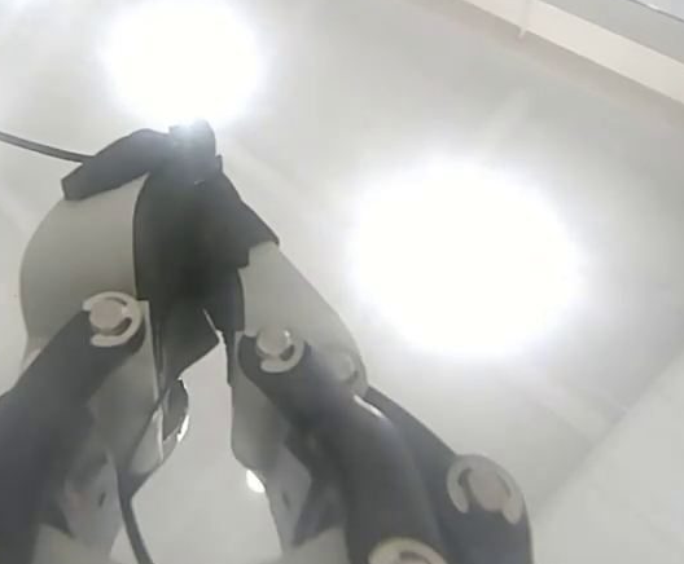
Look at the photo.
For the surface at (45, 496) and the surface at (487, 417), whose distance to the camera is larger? surface at (487, 417)
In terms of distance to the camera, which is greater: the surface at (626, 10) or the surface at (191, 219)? surface at (626, 10)
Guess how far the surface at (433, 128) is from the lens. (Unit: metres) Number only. 3.10
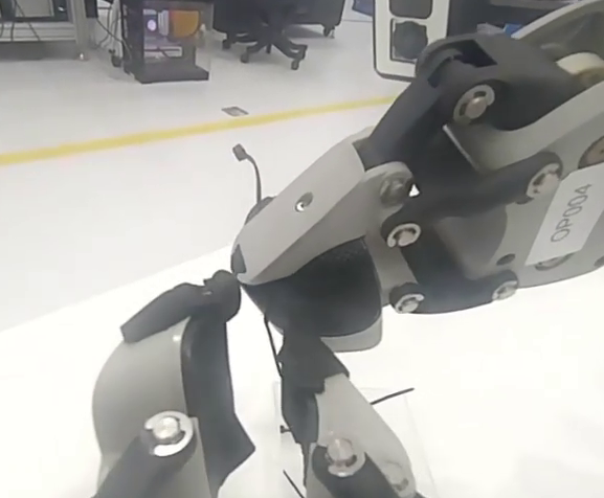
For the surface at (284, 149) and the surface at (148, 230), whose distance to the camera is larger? surface at (284, 149)
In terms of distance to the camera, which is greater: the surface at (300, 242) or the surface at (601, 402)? surface at (601, 402)
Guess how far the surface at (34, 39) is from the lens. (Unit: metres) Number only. 2.83
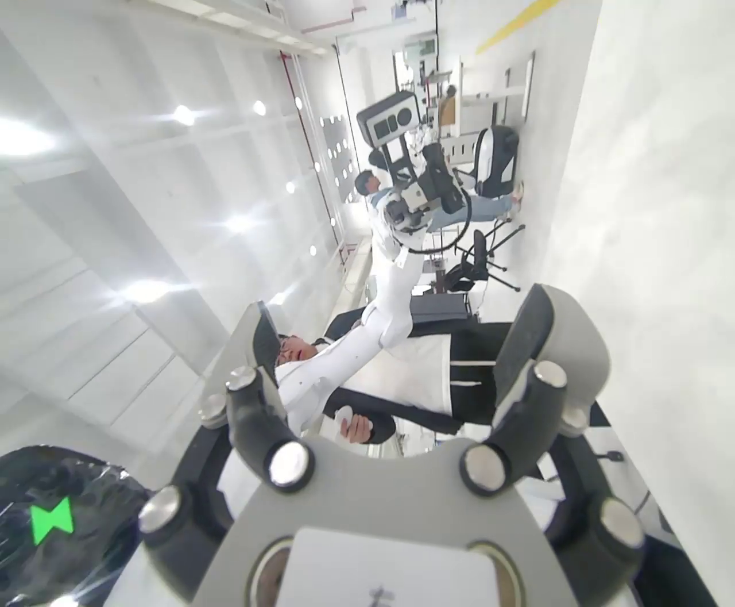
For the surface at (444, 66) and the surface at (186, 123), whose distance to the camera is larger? surface at (444, 66)
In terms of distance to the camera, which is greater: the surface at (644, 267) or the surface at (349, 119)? surface at (349, 119)
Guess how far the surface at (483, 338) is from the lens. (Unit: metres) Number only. 0.92
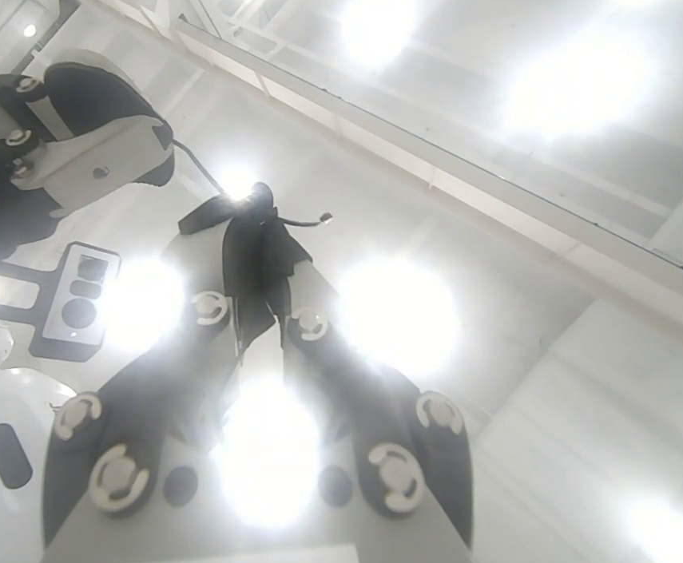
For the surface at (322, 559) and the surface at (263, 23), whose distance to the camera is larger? surface at (263, 23)
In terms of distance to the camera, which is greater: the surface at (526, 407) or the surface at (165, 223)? surface at (165, 223)
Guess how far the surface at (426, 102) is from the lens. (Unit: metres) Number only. 3.01
